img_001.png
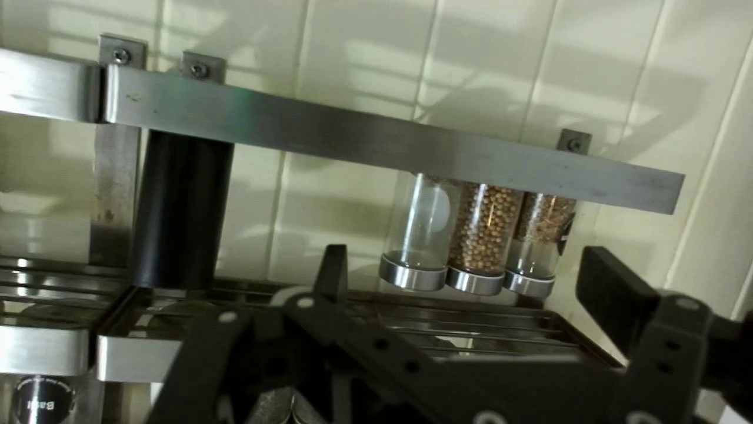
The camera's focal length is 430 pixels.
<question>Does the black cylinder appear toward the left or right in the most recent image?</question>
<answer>Left</answer>
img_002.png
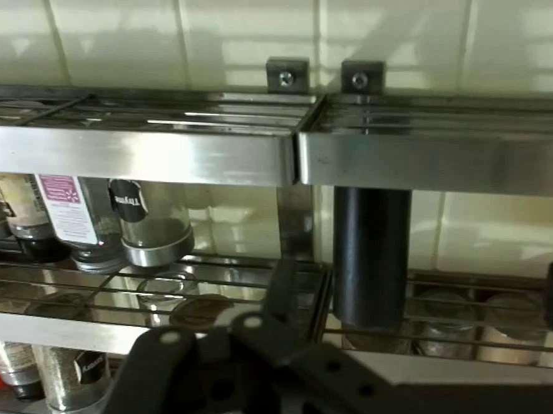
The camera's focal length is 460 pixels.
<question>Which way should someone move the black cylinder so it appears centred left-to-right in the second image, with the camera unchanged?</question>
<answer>Left</answer>
